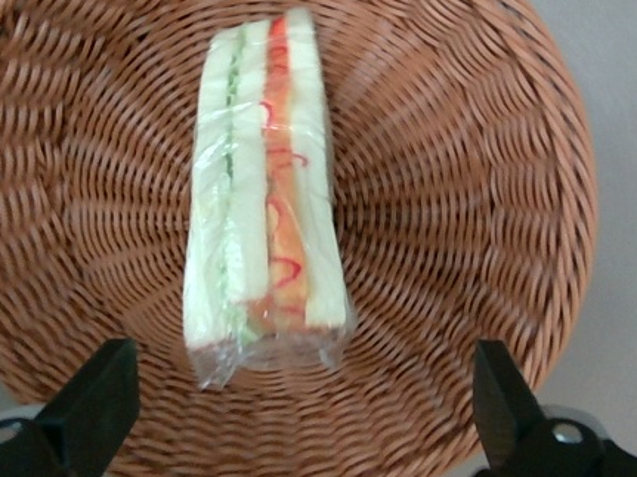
will need to grip the sandwich, how wide is it
(Unit: cm)
5.1 cm.
Is the sandwich farther from the camera than the basket, or is it the other way around?
The basket.
